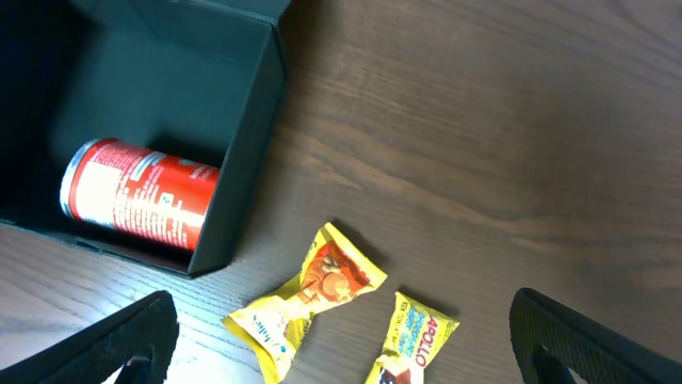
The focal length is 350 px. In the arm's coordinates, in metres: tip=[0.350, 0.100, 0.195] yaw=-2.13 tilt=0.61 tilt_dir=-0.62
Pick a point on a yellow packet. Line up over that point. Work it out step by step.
Yellow packet: pixel (337, 276)
Spot straight below the gripper: (328, 277)
Error right in the image ~ 0.007 m
Error up in the image ~ 0.001 m
Image right, in the arm's axes = (cos(yaw), sin(yaw)) = (cos(-2.13), sin(-2.13)) = (-0.531, -0.848)
Image up, in the arm's axes = (-sin(yaw), cos(yaw)) = (0.848, -0.531)
Move = error right * image right + error up * image up = 0.007 * (-0.531, -0.848) + 0.001 * (0.848, -0.531) = (-0.003, -0.006) m
Target = tip + move = (0.350, 0.100) + (-0.003, -0.006) = (0.347, 0.094) m
Length of the move = sqrt((-0.003)**2 + (-0.006)**2) = 0.007 m
Lined up before moving (within 0.02 m)? 0.007 < 0.02, so yes
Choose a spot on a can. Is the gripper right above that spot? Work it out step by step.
Can: pixel (139, 191)
Spot straight below the gripper: (328, 277)
Error right in the image ~ -0.128 m
Error up in the image ~ 0.058 m
Image right, in the arm's axes = (cos(yaw), sin(yaw)) = (cos(-2.13), sin(-2.13)) = (-0.531, -0.848)
Image up, in the arm's axes = (-sin(yaw), cos(yaw)) = (0.848, -0.531)
Move = error right * image right + error up * image up = -0.128 * (-0.531, -0.848) + 0.058 * (0.848, -0.531) = (0.117, 0.078) m
Target = tip + move = (0.350, 0.100) + (0.117, 0.078) = (0.467, 0.178) m
Length of the move = sqrt(0.117**2 + 0.078**2) = 0.141 m
Lined up (within 0.02 m)? 0.141 >= 0.02, so no
